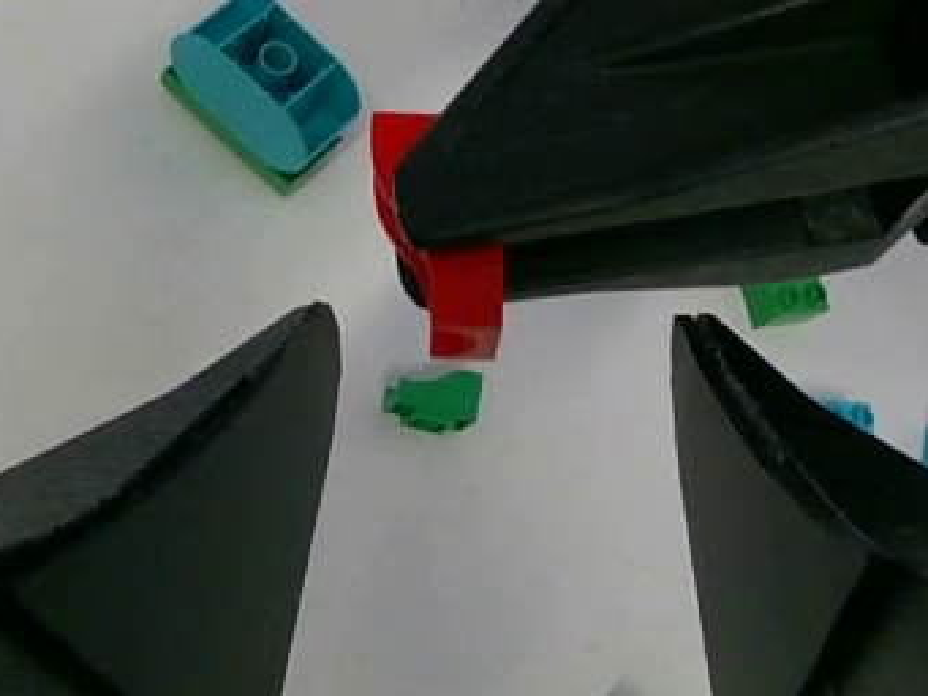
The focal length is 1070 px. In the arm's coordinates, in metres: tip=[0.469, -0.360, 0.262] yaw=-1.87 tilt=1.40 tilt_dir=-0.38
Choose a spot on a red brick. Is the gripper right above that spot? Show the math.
Red brick: pixel (466, 300)
Where the gripper would land: (205, 576)
Gap right in the picture ≈ -0.006 m (measured parallel to the ground, though from here the point appears right of the landing spot)
Gap up in the picture ≈ 0.002 m
Picture right, in the arm's axes = (cos(yaw), sin(yaw)) = (cos(-1.87), sin(-1.87)) = (-0.295, -0.956)
Picture up, in the arm's axes = (-sin(yaw), cos(yaw)) = (0.956, -0.295)
Move = gap right * picture right + gap up * picture up = -0.006 * (-0.295, -0.956) + 0.002 * (0.956, -0.295) = (0.004, 0.005) m
New position = tip + move = (0.469, -0.360) + (0.004, 0.005) = (0.473, -0.355) m
Length of the move = sqrt(0.004^2 + 0.005^2) = 0.006 m
Lined up (within 0.02 m)? 0.006 < 0.02, so yes
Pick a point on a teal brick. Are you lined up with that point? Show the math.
Teal brick: pixel (262, 66)
Where the gripper would land: (205, 576)
Gap right in the picture ≈ -0.015 m (measured parallel to the ground, though from here the point appears right of the landing spot)
Gap up in the picture ≈ 0.161 m
Picture right, in the arm's axes = (cos(yaw), sin(yaw)) = (cos(-1.87), sin(-1.87)) = (-0.295, -0.956)
Picture up, in the arm's axes = (-sin(yaw), cos(yaw)) = (0.956, -0.295)
Move = gap right * picture right + gap up * picture up = -0.015 * (-0.295, -0.956) + 0.161 * (0.956, -0.295) = (0.158, -0.033) m
New position = tip + move = (0.469, -0.360) + (0.158, -0.033) = (0.627, -0.393) m
Length of the move = sqrt(0.158^2 + (-0.033)^2) = 0.161 m
Lined up (within 0.02 m)? 0.161 >= 0.02, so no
